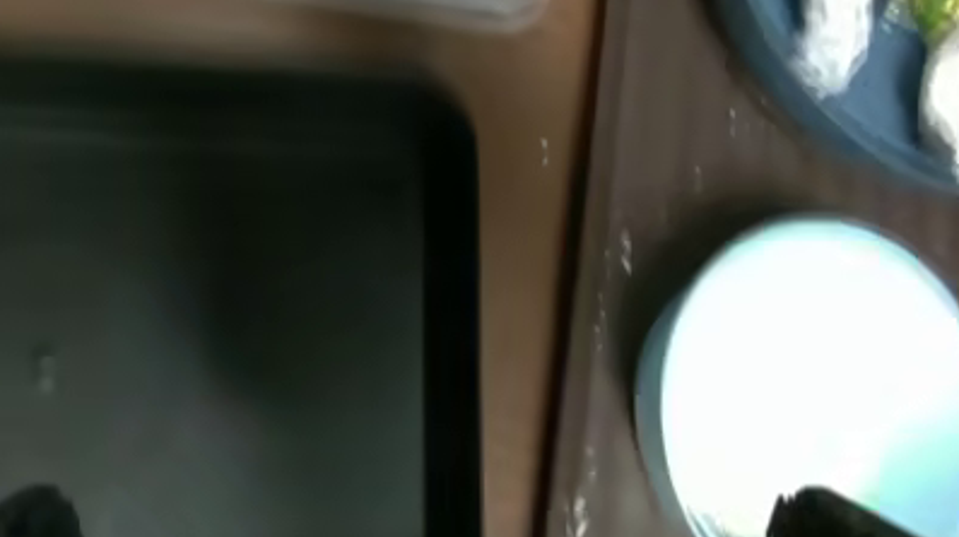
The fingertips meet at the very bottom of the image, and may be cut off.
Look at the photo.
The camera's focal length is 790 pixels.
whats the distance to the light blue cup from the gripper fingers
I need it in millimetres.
241 millimetres
